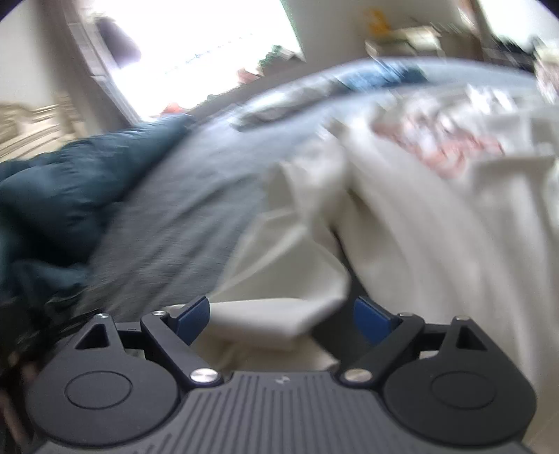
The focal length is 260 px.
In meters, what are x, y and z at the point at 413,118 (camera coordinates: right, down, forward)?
(0.234, -0.216, 0.382)

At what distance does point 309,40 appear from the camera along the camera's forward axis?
1.742 meters

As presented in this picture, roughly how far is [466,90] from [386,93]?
22.8 centimetres

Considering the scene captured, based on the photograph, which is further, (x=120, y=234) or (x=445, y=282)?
(x=120, y=234)

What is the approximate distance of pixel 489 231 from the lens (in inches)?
6.49

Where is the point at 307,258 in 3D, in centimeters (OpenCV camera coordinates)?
(2.0, 1.4, 19.9)

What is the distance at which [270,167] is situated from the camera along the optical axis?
1.441 feet

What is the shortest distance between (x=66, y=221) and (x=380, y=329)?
0.611 metres

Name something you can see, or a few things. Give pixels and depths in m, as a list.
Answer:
- sweatshirt [419, 227]: 0.204 m

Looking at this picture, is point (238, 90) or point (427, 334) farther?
point (238, 90)

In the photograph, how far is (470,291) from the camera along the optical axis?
0.457 feet

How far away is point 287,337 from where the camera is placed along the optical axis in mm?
142

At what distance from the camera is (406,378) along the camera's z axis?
0.058m

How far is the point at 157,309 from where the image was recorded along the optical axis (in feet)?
0.849

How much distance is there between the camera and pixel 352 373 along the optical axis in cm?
6.4

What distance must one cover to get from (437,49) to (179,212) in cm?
202.6

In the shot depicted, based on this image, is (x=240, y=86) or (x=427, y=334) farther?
(x=240, y=86)

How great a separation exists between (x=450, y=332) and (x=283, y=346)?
9.7cm
